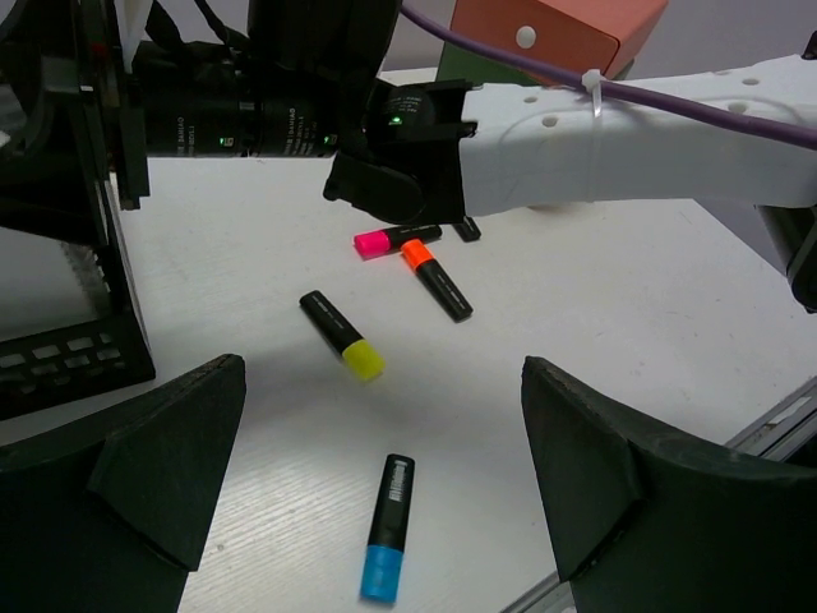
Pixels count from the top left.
Determine how far the end effector tips are from the pink highlighter. I need it in centimeters. Round it. Don't use digits.

forty-one centimetres

